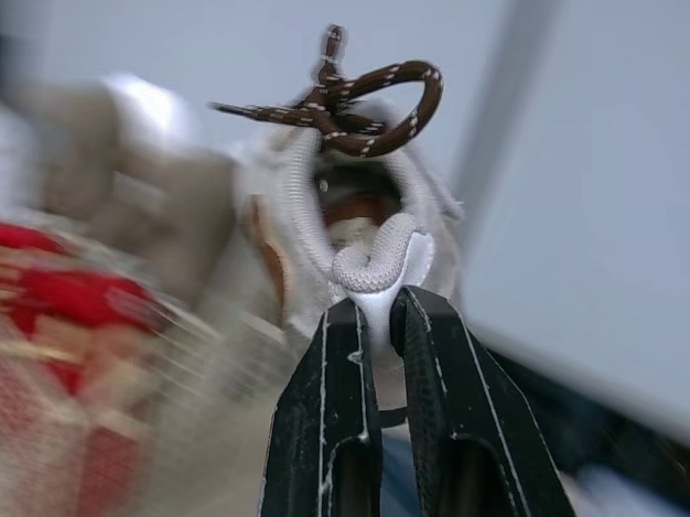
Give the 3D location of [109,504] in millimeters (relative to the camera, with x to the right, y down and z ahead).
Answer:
(-133, 139, 241)

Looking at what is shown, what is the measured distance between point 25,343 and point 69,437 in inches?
2.48

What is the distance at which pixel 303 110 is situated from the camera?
0.430 ft

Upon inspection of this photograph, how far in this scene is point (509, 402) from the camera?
0.216 feet

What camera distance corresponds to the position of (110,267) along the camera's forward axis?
30.9 centimetres

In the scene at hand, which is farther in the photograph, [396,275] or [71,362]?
[71,362]

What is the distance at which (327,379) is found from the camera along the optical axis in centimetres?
6.9

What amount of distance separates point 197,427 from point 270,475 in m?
0.243

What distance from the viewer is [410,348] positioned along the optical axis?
8.7 cm

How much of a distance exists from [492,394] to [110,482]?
0.254 meters

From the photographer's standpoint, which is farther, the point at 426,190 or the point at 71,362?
the point at 71,362

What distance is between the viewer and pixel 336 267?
0.101 meters

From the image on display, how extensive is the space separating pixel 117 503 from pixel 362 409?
0.254 meters

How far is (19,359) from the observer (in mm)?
235

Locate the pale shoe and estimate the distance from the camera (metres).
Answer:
[323,204], 0.132 metres

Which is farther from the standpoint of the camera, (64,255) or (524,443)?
(64,255)

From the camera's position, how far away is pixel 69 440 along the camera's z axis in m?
0.219

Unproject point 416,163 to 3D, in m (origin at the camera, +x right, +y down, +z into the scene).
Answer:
(0.021, -0.028, 0.130)
